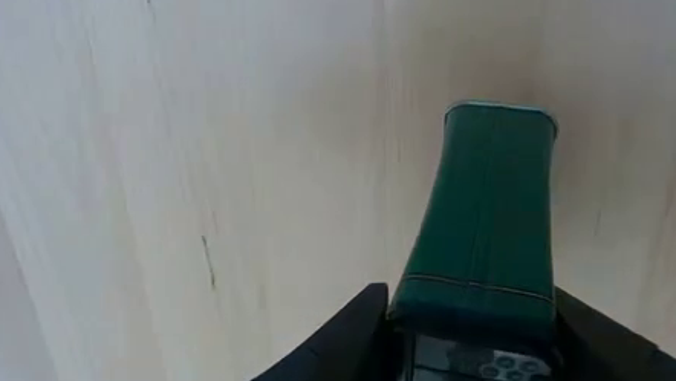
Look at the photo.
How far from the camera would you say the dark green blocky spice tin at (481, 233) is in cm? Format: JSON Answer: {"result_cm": 9.0}
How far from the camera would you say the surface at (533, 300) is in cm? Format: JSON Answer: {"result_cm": 7.6}
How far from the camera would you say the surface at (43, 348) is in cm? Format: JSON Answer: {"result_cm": 21.3}
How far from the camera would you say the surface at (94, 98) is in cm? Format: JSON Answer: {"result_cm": 17.2}
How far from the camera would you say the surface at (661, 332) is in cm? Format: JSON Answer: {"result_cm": 16.9}
